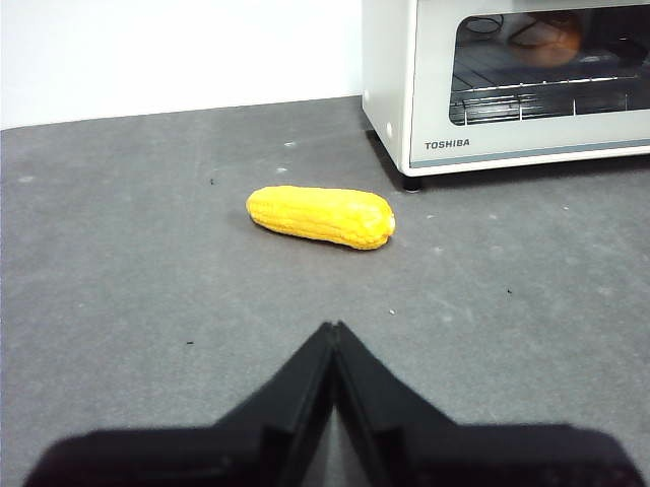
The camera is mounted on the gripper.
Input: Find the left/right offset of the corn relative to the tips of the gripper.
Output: right 0.7 inches
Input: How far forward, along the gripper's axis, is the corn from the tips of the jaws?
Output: 9.1 inches
